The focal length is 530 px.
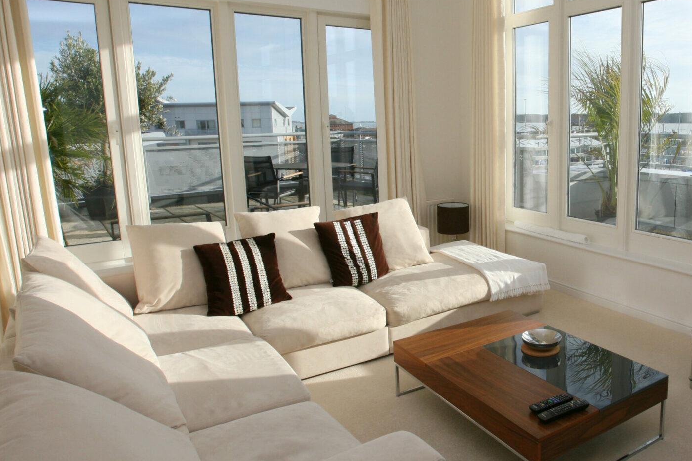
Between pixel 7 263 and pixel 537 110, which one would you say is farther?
pixel 537 110

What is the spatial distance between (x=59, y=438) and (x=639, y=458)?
7.59 ft

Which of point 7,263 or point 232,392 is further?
point 7,263

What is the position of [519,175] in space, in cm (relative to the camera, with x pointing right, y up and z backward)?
(160, 51, -495)

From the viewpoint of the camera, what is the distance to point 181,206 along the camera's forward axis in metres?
4.34

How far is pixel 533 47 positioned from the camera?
182 inches

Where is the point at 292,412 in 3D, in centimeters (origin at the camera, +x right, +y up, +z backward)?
(-21, -70, -207)

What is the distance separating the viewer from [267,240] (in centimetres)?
342

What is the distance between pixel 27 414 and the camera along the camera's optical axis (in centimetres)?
117

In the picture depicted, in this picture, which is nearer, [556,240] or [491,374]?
[491,374]

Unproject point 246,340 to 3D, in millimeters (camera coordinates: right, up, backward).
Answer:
(-515, -569, -2778)

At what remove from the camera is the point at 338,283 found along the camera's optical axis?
364 cm

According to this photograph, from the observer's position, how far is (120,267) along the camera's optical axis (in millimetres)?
3431

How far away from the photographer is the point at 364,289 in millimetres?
3634

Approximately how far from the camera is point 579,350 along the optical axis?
2695mm

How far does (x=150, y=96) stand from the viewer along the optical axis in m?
4.09

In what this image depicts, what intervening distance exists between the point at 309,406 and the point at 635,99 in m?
3.19

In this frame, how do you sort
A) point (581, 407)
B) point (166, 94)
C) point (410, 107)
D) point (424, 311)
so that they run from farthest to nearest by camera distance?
point (410, 107) > point (166, 94) > point (424, 311) > point (581, 407)

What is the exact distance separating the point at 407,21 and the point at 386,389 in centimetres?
335

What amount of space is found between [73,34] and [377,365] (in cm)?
311

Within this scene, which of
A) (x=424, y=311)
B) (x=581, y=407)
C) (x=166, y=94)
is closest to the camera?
(x=581, y=407)

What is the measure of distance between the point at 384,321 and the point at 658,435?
1.50 m

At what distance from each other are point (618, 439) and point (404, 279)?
5.16ft
